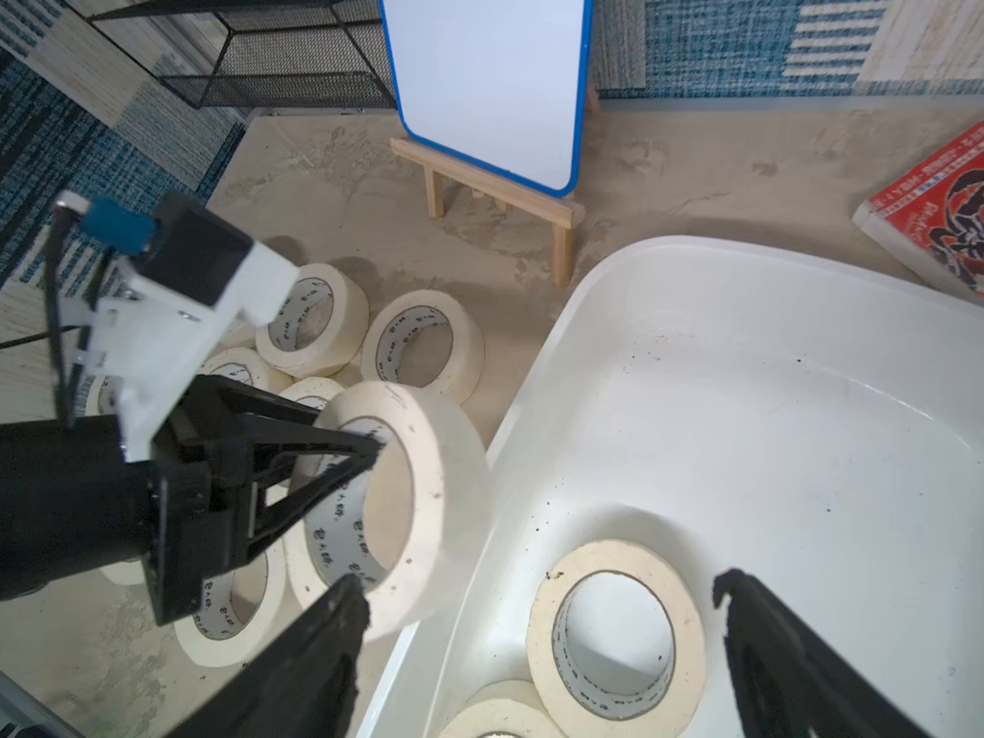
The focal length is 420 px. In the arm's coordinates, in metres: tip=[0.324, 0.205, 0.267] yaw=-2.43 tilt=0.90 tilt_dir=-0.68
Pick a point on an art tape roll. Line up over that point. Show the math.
Art tape roll: pixel (654, 713)
Going straight down, the gripper lands at: (618, 576)
Error right in the picture ≈ 0.017 m
Error up in the picture ≈ -0.073 m
Picture right, in the arm's axes = (cos(yaw), sin(yaw)) = (cos(-2.43), sin(-2.43)) = (-0.757, -0.653)
Picture up, in the arm's axes = (-sin(yaw), cos(yaw)) = (0.653, -0.757)
Move = error right * picture right + error up * picture up = 0.017 * (-0.757, -0.653) + (-0.073) * (0.653, -0.757) = (-0.061, 0.044) m
Target = tip + move = (0.324, 0.205) + (-0.061, 0.044) = (0.263, 0.249) m
Length of the move = sqrt((-0.061)^2 + 0.044^2) = 0.075 m
Lined up already (within 0.02 m)? 0.075 >= 0.02, so no
